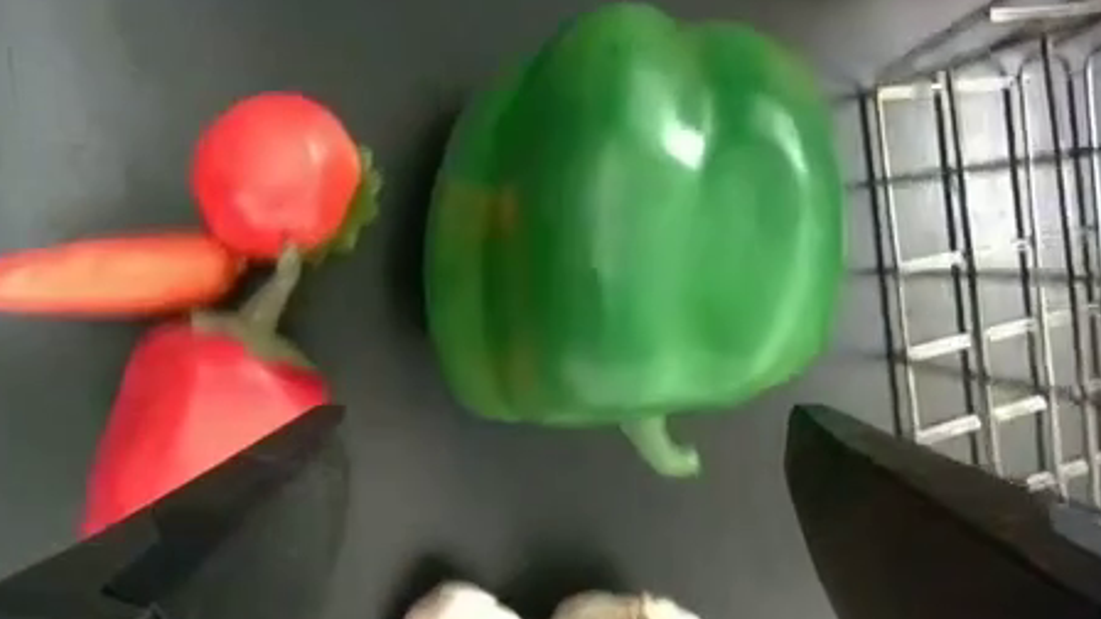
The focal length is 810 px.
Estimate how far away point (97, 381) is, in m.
0.165
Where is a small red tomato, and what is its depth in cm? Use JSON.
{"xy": [278, 168], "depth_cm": 15.0}
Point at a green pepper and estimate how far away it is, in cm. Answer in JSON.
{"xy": [632, 219], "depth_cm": 12.6}
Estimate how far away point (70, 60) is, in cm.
16.2
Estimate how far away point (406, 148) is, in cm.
18.5
